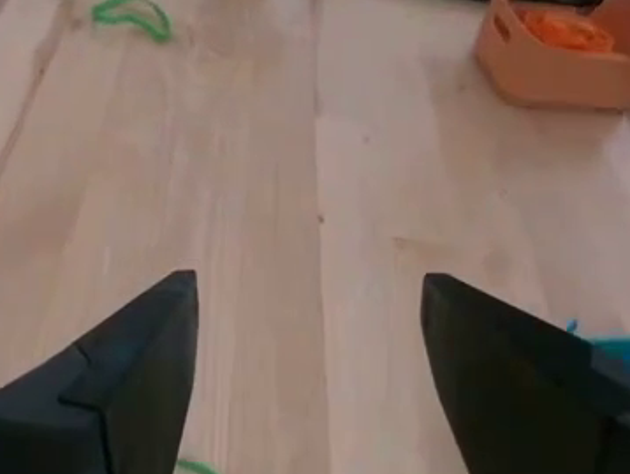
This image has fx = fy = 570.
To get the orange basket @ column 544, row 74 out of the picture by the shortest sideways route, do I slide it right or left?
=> right
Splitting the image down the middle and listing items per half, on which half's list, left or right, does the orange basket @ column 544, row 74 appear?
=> right
